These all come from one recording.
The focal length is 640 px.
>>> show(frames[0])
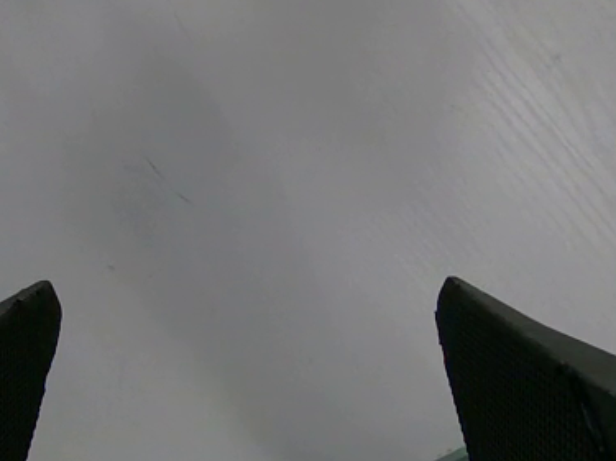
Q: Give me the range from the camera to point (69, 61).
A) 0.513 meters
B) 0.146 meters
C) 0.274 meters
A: C)
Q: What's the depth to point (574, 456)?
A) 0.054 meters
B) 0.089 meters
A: B)
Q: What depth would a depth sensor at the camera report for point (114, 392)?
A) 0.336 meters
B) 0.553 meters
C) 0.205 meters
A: A)
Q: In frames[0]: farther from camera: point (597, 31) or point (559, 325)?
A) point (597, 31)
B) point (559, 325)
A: B)
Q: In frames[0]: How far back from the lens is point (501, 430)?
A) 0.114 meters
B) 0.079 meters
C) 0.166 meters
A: A)
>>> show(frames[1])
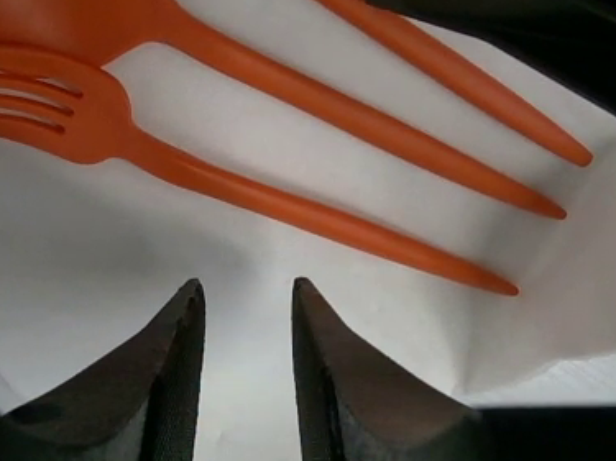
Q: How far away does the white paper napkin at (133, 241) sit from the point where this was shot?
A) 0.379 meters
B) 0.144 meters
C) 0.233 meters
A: B)
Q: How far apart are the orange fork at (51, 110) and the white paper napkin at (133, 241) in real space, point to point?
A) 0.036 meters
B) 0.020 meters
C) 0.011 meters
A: A)
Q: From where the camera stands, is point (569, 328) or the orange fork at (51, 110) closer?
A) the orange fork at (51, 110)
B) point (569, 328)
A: A)
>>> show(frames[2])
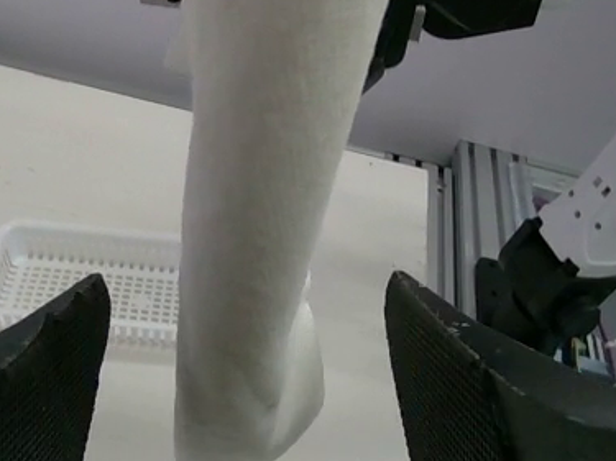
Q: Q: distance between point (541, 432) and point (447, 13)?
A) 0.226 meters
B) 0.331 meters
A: A)
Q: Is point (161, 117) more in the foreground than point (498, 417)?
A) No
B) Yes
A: A)
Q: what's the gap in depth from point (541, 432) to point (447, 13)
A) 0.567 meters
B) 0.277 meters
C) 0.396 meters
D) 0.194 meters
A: D)
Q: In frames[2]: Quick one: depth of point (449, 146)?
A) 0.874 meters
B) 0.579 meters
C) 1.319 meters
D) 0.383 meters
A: A)
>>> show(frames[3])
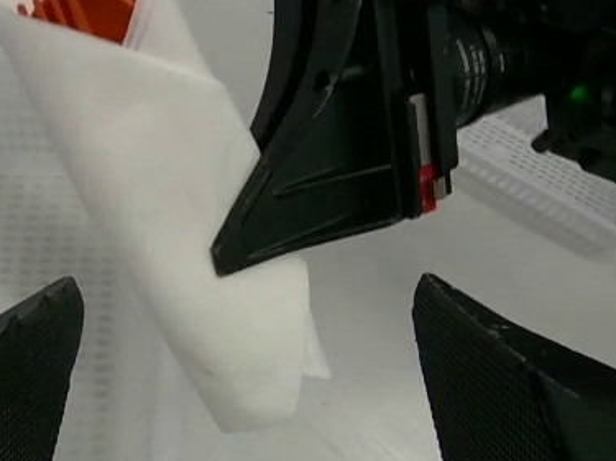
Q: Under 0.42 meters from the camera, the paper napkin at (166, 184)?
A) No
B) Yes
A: B)
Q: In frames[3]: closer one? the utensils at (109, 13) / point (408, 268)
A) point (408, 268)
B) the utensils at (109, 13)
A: B)
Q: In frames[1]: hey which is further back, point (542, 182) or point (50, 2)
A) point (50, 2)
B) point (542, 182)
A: B)
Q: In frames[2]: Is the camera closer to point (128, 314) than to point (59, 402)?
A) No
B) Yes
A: A)
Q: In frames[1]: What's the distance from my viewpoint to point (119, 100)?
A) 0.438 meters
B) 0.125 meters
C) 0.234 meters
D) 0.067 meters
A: B)
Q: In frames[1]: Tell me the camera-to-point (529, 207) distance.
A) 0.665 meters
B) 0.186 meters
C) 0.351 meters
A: B)
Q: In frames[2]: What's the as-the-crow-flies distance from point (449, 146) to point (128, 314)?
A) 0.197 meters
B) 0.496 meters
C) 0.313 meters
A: B)
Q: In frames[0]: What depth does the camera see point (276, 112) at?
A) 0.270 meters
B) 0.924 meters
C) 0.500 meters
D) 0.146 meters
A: A)
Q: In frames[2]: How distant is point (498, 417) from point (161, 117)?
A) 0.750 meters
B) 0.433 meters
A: A)
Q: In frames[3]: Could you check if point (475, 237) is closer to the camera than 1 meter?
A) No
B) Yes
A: B)
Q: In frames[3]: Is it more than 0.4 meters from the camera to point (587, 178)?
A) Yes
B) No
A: A)
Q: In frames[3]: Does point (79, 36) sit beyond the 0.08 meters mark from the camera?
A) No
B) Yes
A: B)
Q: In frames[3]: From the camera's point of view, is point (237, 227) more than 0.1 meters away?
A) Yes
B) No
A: A)
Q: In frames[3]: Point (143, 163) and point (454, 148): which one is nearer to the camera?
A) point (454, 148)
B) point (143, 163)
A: B)
